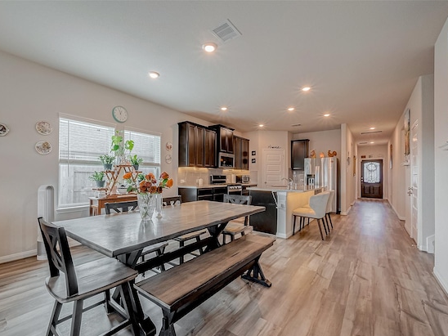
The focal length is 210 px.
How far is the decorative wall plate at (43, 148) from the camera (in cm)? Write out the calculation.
Edges: (34, 147), (51, 147)
Real span ≈ 26.4 cm
Span in the image = 51 - 34 = 17 px
Depth = focal length · real span / span in the image = 210 · 26.4 / 17 = 326.1 cm
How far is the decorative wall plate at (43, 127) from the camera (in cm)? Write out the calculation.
Edges: (35, 128), (52, 128)
Real span ≈ 25.5 cm
Span in the image = 52 - 35 = 17 px
Depth = focal length · real span / span in the image = 210 · 25.5 / 17 = 315.0 cm
